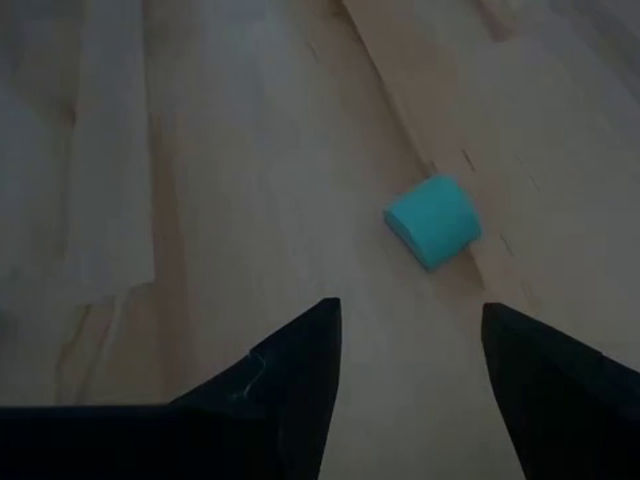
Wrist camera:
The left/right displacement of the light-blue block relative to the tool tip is 1.2 centimetres right.
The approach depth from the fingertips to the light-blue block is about 7.7 centimetres.
